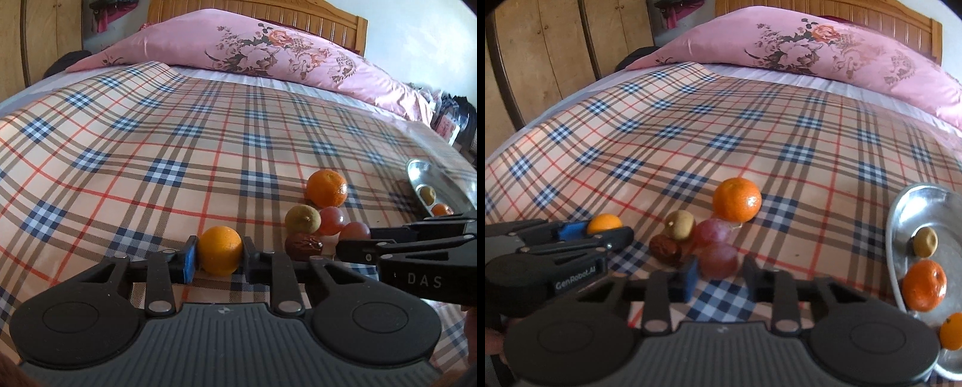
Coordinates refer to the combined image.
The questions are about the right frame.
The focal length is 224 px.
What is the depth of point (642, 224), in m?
0.21
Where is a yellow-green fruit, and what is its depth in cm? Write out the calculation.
Position in the image: (680, 228)
Opposite edges: (671, 238), (686, 211)
Apparent size = √((686 - 671)² + (238 - 211)²) = 31 px
Actual size ≈ 2.6 cm
Depth = focal length · actual size / apparent size = 224 · 2.6 / 31 = 18.8 cm
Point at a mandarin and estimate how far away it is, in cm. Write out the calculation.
Position in the image: (737, 204)
Opposite edges: (713, 193), (760, 207)
Apparent size = √((760 - 713)² + (207 - 193)²) = 49 px
Actual size ≈ 4.2 cm
Depth = focal length · actual size / apparent size = 224 · 4.2 / 49 = 19.2 cm
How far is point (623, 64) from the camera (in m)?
1.51
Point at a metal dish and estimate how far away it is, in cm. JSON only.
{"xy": [902, 214], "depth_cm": 16.0}
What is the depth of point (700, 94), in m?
0.46
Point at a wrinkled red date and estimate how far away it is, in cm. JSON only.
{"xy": [666, 249], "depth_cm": 17.2}
